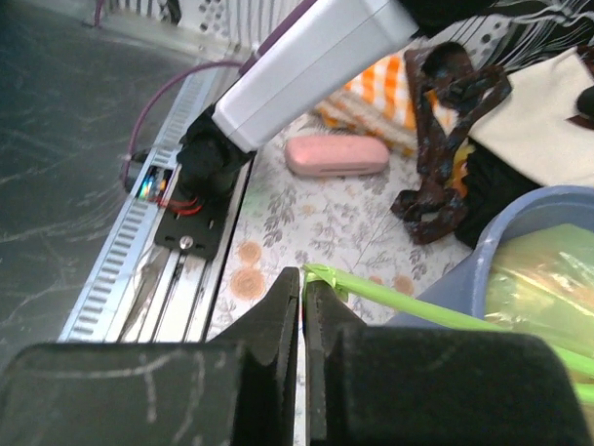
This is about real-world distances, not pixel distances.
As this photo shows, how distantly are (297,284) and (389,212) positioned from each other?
0.467m

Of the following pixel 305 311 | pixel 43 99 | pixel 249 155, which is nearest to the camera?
pixel 305 311

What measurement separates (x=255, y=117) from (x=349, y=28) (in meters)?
0.119

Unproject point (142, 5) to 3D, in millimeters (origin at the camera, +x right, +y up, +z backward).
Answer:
(-267, 377, -654)

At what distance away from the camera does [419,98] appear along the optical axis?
58.1 cm

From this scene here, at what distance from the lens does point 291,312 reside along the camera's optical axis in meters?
0.097

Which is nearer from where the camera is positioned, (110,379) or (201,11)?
(110,379)

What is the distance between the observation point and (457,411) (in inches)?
1.18

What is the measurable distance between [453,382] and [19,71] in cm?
65.5

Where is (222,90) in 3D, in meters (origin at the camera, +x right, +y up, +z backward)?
(-0.117, 0.209, -0.599)

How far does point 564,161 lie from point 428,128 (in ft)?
0.642

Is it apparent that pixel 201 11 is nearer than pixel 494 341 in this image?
No

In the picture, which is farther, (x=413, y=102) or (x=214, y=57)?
(x=214, y=57)

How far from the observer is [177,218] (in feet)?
1.494

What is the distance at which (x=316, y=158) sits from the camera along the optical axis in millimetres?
538

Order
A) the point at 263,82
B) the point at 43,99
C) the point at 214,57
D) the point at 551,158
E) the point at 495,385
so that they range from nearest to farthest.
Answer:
the point at 495,385 < the point at 263,82 < the point at 43,99 < the point at 551,158 < the point at 214,57

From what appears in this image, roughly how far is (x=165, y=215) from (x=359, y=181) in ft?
0.949

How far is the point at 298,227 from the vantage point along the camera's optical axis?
52.0 centimetres

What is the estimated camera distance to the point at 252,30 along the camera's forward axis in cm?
67.4

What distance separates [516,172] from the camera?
55.7 centimetres

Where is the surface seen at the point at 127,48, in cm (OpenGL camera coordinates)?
(-26.9, 27.7, -59.9)

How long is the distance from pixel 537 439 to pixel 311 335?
0.056 m

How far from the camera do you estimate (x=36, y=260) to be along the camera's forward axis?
38.7cm
